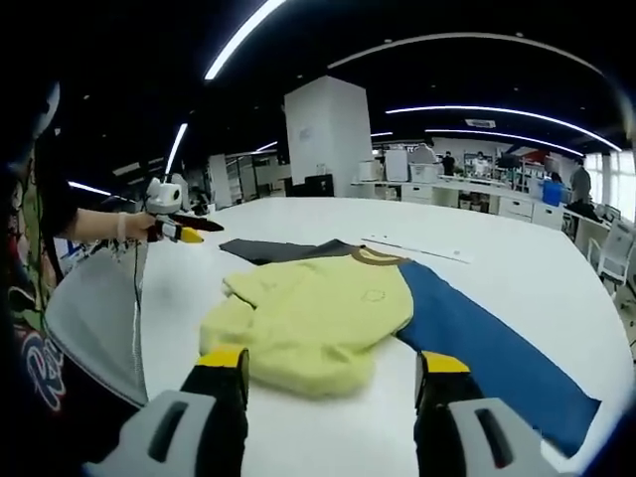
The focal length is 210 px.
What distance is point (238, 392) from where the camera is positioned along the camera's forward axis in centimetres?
6.8

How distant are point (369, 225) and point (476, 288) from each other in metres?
0.448

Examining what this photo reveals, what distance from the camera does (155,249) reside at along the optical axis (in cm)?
73.6

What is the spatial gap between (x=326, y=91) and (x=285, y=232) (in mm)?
2832

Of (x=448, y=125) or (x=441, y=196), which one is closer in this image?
(x=441, y=196)

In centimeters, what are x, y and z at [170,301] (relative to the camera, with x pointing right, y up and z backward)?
(-33.5, -9.9, -33.9)

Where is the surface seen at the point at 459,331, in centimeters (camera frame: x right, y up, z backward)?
(16.2, -9.6, -21.3)

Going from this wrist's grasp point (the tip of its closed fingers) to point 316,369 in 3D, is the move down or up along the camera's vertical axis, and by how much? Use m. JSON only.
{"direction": "down", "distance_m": 0.050}

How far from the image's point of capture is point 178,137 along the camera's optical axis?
320.4cm

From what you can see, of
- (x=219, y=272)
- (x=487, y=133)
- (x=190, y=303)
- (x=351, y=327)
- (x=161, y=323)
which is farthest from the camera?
(x=487, y=133)

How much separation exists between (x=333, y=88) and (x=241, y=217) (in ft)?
8.685

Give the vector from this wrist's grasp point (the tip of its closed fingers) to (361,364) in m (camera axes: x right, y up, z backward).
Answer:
(0.018, -0.048, -0.050)

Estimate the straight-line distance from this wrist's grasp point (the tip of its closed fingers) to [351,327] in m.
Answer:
0.115

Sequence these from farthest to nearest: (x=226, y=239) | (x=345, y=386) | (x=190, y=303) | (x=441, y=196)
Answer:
1. (x=441, y=196)
2. (x=226, y=239)
3. (x=190, y=303)
4. (x=345, y=386)

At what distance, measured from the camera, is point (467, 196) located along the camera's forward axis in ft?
12.663

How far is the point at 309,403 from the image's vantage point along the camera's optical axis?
15.9 centimetres

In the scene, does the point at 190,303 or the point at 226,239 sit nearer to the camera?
the point at 190,303

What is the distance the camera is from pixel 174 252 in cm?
65.2

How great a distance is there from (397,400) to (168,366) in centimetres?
28.0

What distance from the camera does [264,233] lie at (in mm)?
720

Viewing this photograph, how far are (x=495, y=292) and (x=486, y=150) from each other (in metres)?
6.520

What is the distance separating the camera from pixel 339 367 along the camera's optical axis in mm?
172

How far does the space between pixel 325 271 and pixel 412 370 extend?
250mm

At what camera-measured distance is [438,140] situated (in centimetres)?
510.7

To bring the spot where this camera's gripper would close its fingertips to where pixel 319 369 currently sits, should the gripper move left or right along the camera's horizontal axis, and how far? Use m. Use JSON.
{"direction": "left", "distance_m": 0.021}

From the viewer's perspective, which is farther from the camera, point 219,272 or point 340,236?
point 340,236

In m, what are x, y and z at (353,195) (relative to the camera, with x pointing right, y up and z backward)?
(0.353, 0.895, -3.073)
